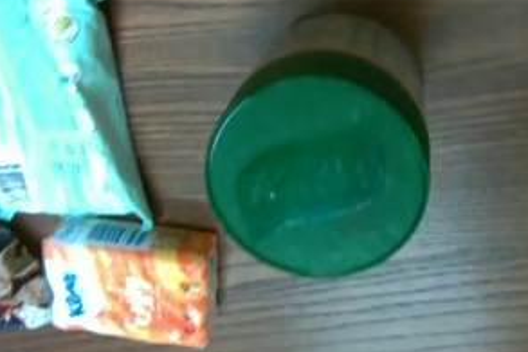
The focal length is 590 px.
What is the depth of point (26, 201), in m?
0.265
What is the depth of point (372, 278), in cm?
28.4
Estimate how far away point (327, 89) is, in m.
0.156
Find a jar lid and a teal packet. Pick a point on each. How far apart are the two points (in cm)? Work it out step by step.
Jar lid: pixel (319, 143), depth ≈ 16.4 cm
Teal packet: pixel (31, 83), depth ≈ 22.8 cm
Offset in the image plane ≈ 11.8 cm
Depth offset = 22.8 - 16.4 = 6.4 cm
Total distance = √(offset in the image plane² + depth offset²) = √(11.8² + 6.4²) = 13.4 cm
